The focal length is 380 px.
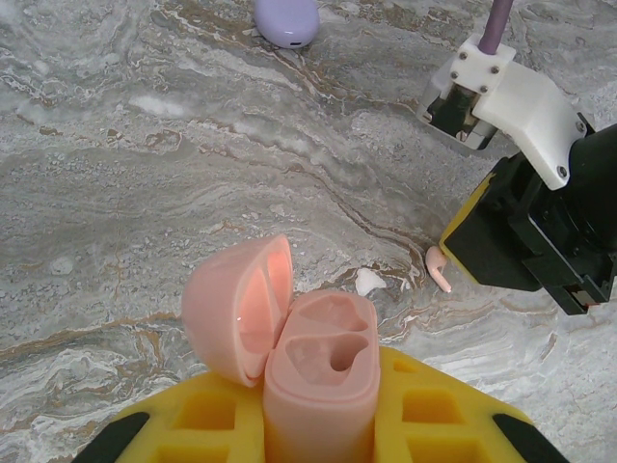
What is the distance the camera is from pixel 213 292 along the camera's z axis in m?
0.06

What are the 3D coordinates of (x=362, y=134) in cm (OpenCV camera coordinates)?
(3.7, -7.3, 28.5)

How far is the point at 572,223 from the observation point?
0.17 metres

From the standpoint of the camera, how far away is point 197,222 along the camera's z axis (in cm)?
23.1

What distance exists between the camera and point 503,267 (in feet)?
0.70

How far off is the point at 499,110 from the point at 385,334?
0.483ft

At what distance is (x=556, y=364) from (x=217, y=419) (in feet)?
0.95

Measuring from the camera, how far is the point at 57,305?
0.20m

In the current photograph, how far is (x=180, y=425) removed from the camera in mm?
63

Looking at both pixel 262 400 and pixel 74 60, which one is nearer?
pixel 262 400

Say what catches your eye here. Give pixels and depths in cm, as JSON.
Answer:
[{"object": "open pink case", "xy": [318, 381], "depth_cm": 6.5}]

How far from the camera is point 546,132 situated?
16.8 cm

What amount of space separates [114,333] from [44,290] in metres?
0.04

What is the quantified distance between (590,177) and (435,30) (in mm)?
241

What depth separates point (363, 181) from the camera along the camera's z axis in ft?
0.90

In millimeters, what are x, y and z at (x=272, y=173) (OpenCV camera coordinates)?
(-27, -40, 255)

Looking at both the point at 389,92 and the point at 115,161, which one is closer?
the point at 115,161

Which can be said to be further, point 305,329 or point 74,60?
point 74,60
